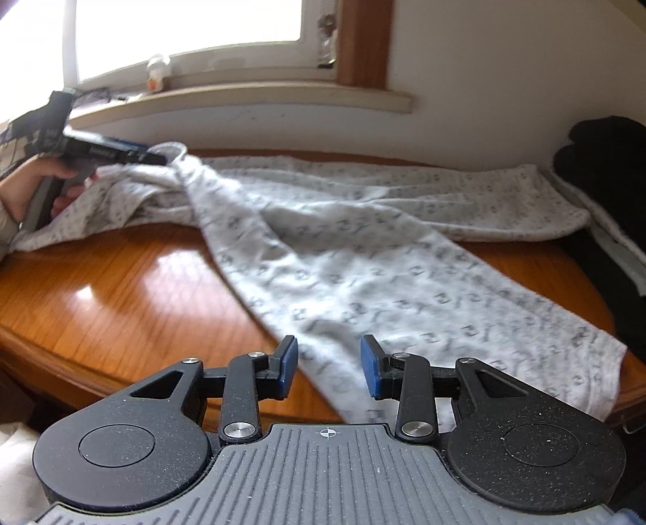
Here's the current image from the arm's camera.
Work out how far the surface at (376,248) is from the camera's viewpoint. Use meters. 0.256 m
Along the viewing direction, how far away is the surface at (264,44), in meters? 0.439 m
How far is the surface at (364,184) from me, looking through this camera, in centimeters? 34.3 cm
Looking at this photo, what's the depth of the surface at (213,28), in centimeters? 43.1 cm
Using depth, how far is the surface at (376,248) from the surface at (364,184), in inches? 4.7 in
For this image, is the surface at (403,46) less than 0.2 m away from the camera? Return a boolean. false
